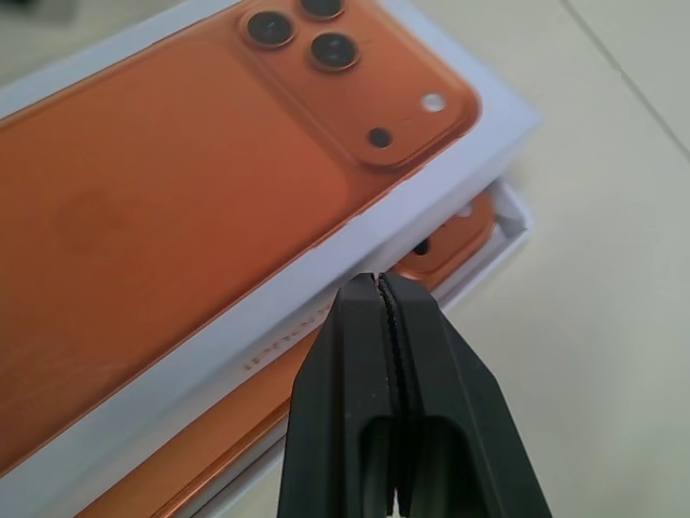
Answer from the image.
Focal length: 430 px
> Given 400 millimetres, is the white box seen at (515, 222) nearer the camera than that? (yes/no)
yes
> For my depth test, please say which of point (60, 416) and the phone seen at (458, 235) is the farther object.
the phone seen at (458, 235)
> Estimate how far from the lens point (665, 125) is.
around 217 millimetres
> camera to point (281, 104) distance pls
around 115 millimetres
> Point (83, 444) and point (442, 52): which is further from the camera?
point (442, 52)
